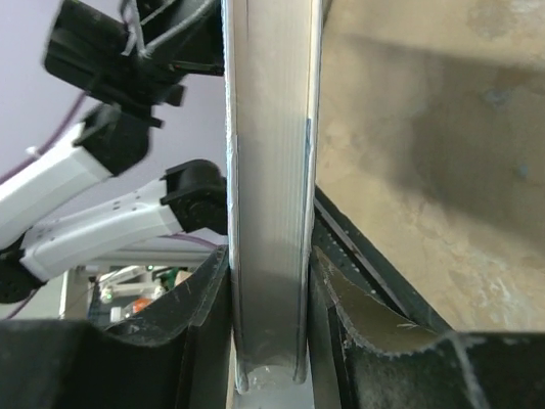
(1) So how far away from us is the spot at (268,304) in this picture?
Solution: about 0.119 m
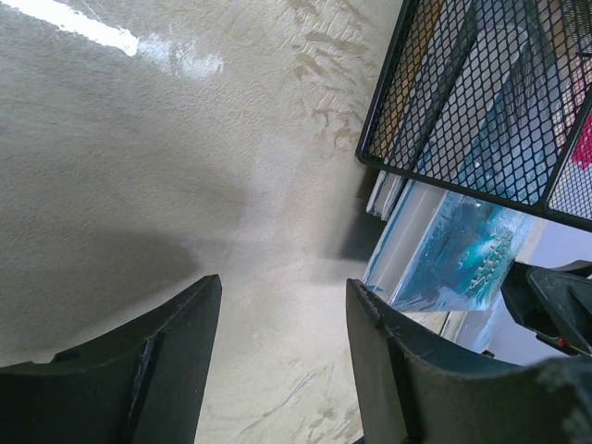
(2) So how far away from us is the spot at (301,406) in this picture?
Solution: about 0.265 m
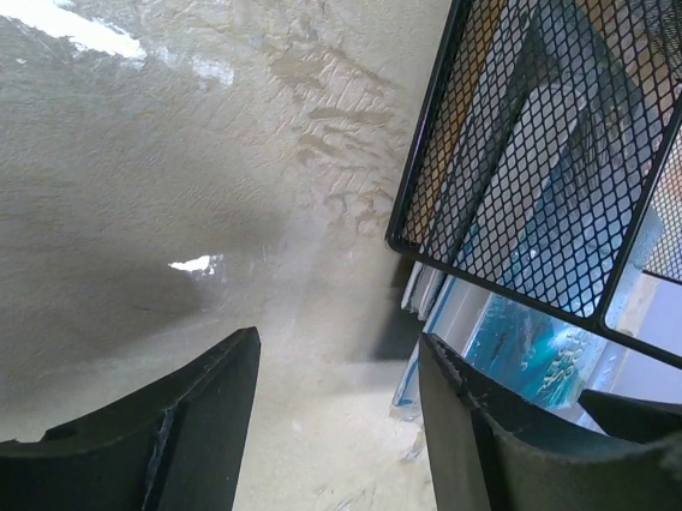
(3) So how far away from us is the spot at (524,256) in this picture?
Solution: about 0.168 m
